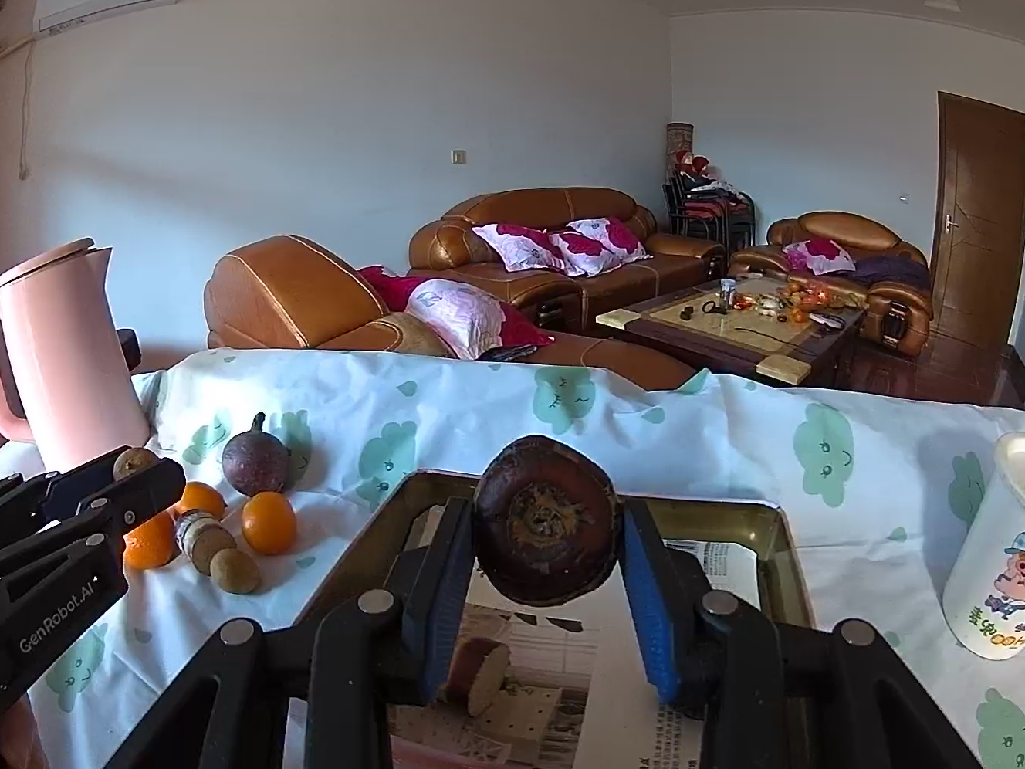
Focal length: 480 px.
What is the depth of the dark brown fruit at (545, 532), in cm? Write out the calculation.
Actual size ≈ 4.3 cm
Edges: (539, 608), (553, 439)
Size in pixels = sqrt((553 - 539)^2 + (608 - 439)^2) = 170 px
Distance from the camera = focal length * actual size / size in pixels = 480 * 4.3 / 170 = 12.1 cm
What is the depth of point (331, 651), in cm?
6.1
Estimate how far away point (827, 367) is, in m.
1.493
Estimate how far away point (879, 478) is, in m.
0.241
